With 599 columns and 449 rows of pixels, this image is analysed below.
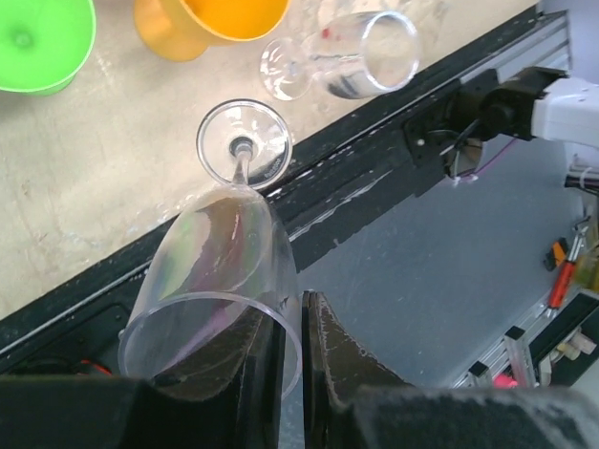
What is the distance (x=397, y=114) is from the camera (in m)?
0.560

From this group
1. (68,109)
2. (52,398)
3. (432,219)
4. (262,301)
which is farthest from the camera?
(432,219)

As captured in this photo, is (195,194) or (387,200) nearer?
(195,194)

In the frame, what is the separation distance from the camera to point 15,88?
224mm

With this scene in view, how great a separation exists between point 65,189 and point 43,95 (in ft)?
0.279

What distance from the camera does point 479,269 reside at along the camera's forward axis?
0.711m

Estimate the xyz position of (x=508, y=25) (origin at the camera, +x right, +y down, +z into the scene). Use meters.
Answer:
(0.329, -0.313, 0.626)

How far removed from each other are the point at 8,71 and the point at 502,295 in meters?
0.799

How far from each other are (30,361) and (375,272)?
0.422m

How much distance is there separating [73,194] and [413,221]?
0.439 metres

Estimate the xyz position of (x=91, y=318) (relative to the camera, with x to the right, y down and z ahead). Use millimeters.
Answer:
(-212, 96, 424)

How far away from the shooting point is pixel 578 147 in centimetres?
76.5

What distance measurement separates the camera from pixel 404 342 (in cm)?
65.9

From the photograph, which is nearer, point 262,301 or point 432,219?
point 262,301

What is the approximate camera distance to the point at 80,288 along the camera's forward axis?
1.374 feet

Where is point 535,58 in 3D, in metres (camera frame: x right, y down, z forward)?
(0.394, -0.276, 0.663)

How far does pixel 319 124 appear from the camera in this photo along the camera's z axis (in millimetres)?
505

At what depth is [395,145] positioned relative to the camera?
0.564m

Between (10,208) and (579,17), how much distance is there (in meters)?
0.846

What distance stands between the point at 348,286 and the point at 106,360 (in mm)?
310

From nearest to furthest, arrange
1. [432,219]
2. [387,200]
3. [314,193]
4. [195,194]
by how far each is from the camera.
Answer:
[195,194], [314,193], [387,200], [432,219]

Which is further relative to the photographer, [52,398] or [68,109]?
[68,109]

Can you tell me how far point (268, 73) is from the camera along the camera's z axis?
1.508 ft
